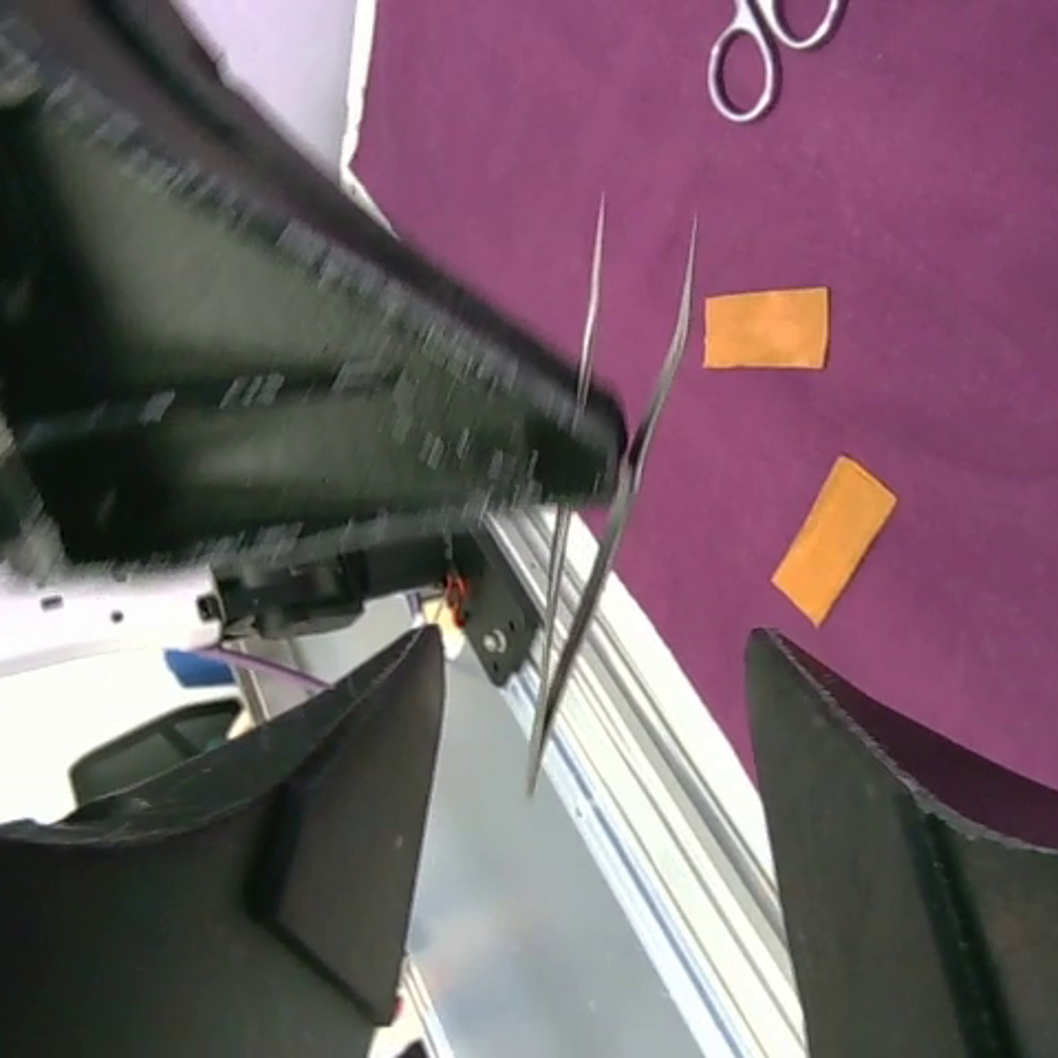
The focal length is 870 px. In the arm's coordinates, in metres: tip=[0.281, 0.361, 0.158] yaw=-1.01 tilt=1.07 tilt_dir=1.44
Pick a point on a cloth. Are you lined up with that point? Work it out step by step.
Cloth: pixel (1032, 197)
Where the gripper would land if lowered vertically: (1036, 524)
Offset right in the picture ≈ -0.010 m
Offset up in the picture ≈ 0.082 m
Picture right, in the arm's axes = (cos(yaw), sin(yaw)) = (cos(-1.01), sin(-1.01)) = (0.532, -0.847)
Picture up, in the arm's axes = (-sin(yaw), cos(yaw)) = (0.847, 0.532)
Move = offset right × picture right + offset up × picture up = -0.010 × (0.532, -0.847) + 0.082 × (0.847, 0.532) = (0.064, 0.052) m
New position = tip + move = (0.281, 0.361) + (0.064, 0.052) = (0.345, 0.413) m
Length of the move = √(0.064² + 0.052²) = 0.082 m
Lined up (within 0.02 m)? 0.082 ≥ 0.02, so no
